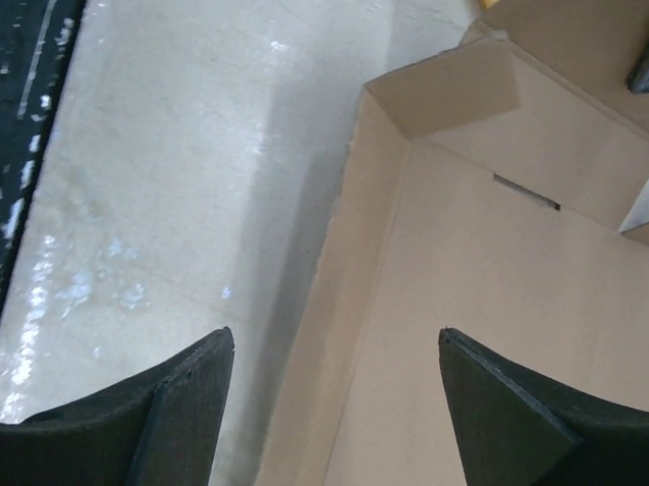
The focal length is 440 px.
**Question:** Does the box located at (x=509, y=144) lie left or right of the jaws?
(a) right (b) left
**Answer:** (a) right

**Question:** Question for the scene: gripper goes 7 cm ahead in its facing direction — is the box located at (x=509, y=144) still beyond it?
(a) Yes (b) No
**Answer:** (a) Yes

